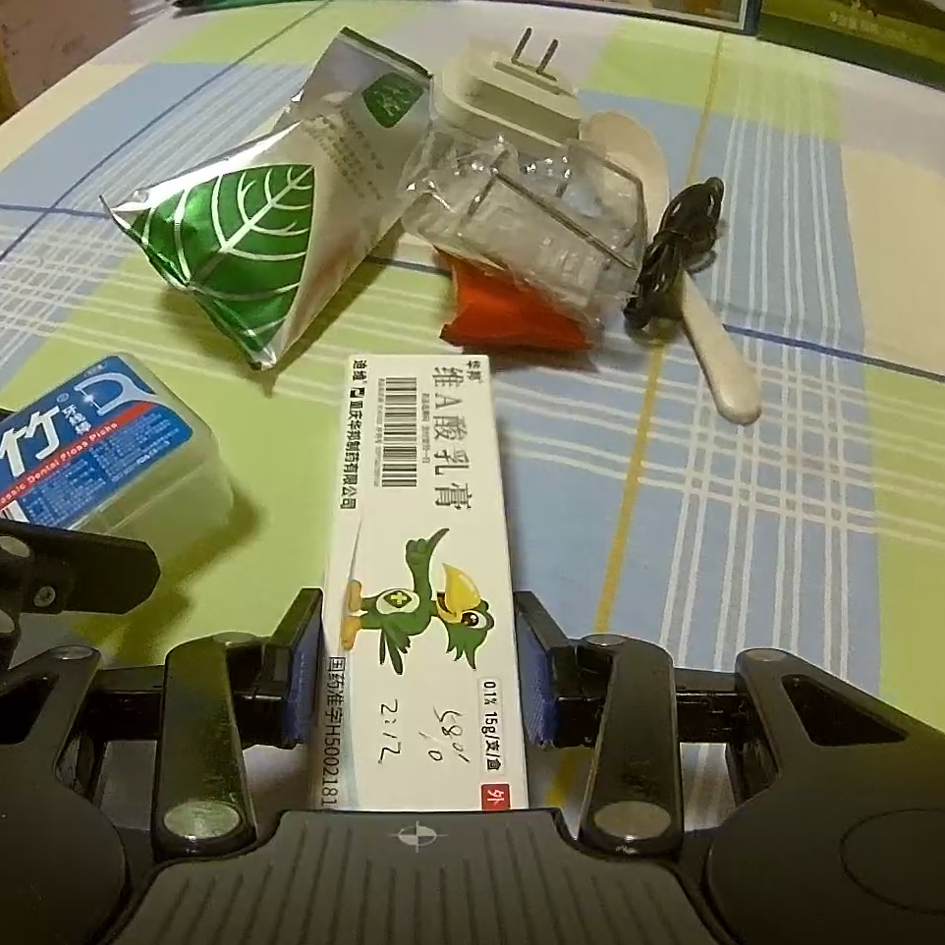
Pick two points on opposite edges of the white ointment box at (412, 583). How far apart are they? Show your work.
True span: about 3.5 cm
Endpoints: (324, 584), (511, 582)
Span in the image = sqrt((511 - 324)^2 + (584 - 582)^2) = 187 px
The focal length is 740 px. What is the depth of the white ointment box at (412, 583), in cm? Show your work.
Distance = focal length * true span / span in the image = 740 * 3.5 / 187 = 13.9 cm
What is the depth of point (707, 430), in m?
0.21
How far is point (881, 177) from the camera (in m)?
0.30
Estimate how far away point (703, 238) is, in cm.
25.5
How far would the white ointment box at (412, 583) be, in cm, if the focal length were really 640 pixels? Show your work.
Distance = focal length * true span / span in the image = 640 * 3.5 / 187 = 12.0 cm
